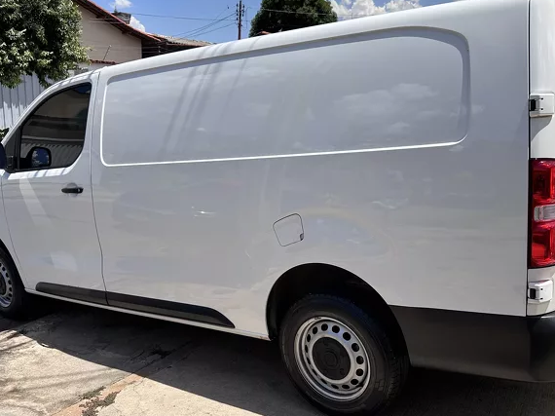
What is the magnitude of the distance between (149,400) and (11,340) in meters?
1.86

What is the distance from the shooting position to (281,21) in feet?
149

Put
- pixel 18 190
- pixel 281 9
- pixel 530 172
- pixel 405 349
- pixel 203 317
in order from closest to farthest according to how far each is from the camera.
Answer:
1. pixel 530 172
2. pixel 405 349
3. pixel 203 317
4. pixel 18 190
5. pixel 281 9

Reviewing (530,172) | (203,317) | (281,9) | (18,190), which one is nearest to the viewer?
(530,172)

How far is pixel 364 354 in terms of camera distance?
3.14m

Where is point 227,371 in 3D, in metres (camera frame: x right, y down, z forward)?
(-0.36, 1.16, 4.10)

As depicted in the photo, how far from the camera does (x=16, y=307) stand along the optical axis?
5219mm

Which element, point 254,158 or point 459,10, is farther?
point 254,158

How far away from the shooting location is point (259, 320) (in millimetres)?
3541

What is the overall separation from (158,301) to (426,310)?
1956 mm

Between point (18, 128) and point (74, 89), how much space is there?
2.61ft

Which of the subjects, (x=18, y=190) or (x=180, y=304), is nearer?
(x=180, y=304)

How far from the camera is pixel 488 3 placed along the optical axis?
2667 millimetres

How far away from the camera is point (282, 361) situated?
3.80 meters

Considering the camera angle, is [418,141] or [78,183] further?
[78,183]

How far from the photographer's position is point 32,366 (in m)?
4.38

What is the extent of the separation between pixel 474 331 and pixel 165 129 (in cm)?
226

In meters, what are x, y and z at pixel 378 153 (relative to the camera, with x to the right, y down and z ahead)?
(0.50, -0.27, 2.89)

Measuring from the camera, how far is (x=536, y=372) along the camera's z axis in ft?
8.68

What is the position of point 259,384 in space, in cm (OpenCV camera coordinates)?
(-12, 119, 389)

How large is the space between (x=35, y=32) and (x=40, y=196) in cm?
985

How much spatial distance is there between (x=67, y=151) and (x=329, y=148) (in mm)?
2328

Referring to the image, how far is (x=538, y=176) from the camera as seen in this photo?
2.52 meters
